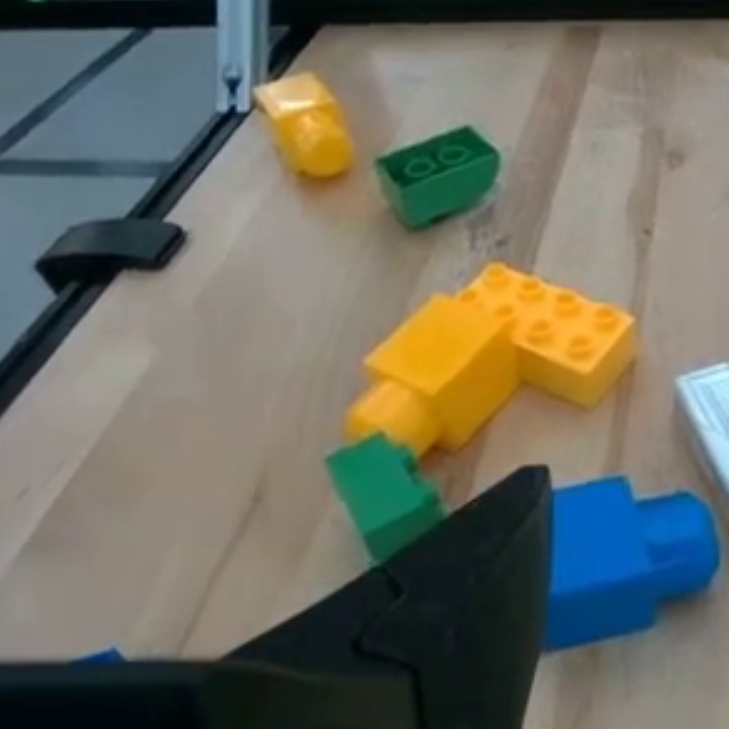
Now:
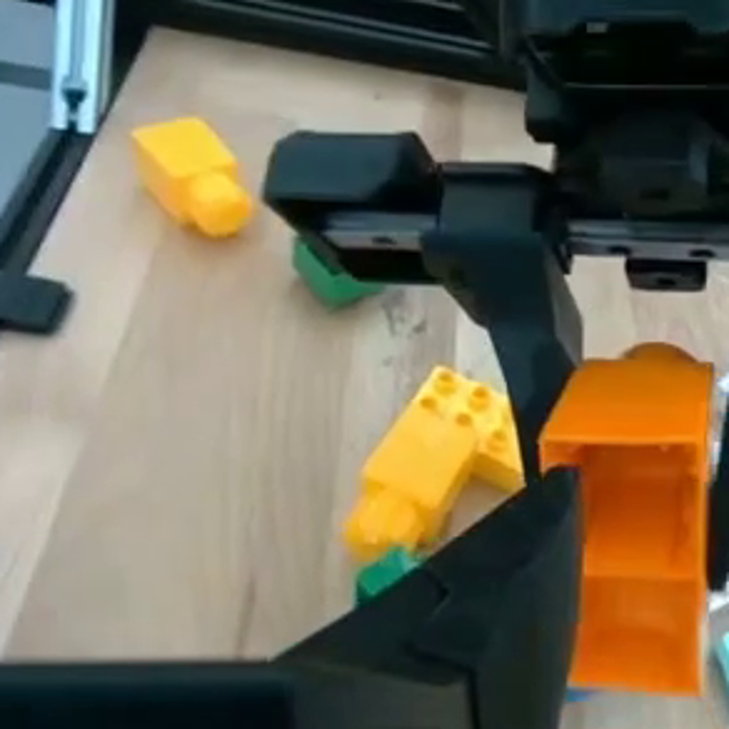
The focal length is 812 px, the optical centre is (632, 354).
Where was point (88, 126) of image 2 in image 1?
[244, 106]
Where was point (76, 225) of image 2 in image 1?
[209, 182]
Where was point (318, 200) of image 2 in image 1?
moved
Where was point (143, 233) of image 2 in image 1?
[261, 181]
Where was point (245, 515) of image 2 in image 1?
[277, 420]
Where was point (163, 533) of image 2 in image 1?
[197, 435]
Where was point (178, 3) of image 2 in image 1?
out of view
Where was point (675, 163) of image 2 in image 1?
moved
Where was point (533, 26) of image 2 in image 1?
moved
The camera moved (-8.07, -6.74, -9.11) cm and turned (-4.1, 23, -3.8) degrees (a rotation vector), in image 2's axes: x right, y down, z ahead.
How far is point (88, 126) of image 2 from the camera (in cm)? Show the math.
Same point in image 1: (244, 106)
Lens distortion: too large to triangulate
Depth by eye ≈ 40.1 cm
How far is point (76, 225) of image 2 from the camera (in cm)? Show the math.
Same point in image 1: (209, 182)
Lens distortion: too large to triangulate
Depth by eye ≈ 36.5 cm
